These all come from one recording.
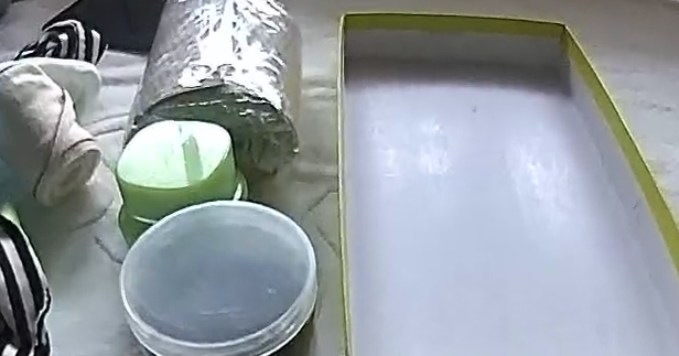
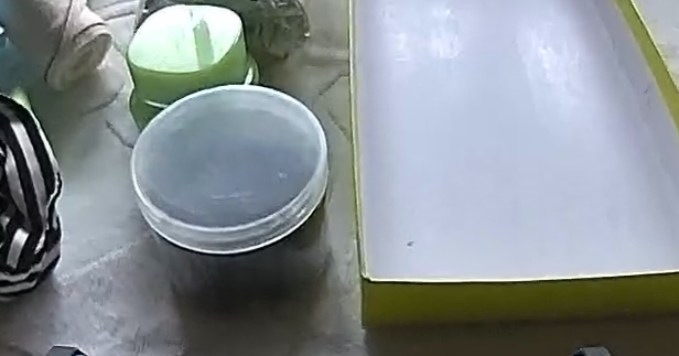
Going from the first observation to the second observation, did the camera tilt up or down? Down.
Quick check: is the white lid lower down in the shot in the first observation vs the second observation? Yes.
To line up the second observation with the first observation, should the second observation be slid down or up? Down.
